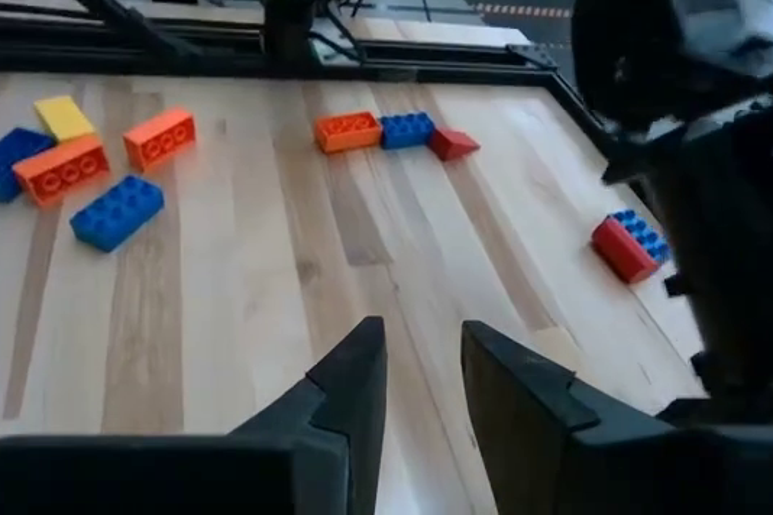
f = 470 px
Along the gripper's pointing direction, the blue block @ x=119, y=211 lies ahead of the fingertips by 25.3 cm.
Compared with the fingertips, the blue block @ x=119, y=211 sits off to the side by 21.3 cm to the left.
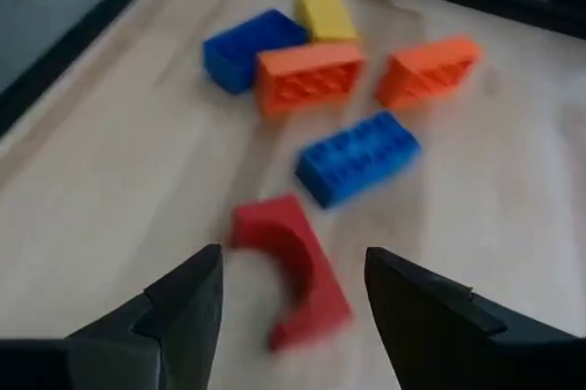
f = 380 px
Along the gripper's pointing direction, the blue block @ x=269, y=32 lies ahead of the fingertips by 16.8 cm.
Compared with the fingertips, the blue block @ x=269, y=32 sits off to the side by 0.7 cm to the left.
